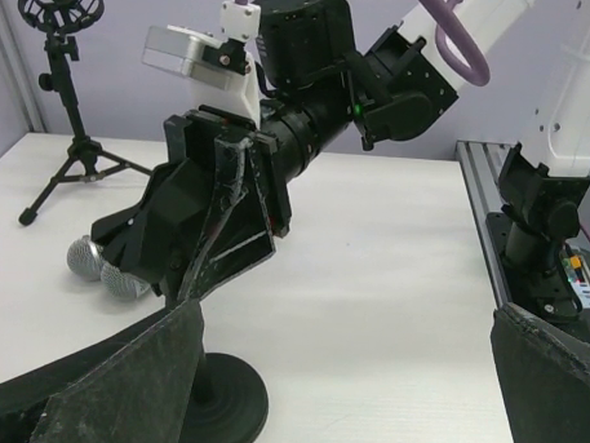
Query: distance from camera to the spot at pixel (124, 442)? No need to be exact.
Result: Approx. 10cm.
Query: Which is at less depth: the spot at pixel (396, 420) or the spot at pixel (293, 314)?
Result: The spot at pixel (396, 420).
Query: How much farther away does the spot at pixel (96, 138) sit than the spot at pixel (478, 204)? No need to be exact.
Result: Approx. 15cm.
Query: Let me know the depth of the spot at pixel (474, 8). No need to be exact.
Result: Approx. 38cm.
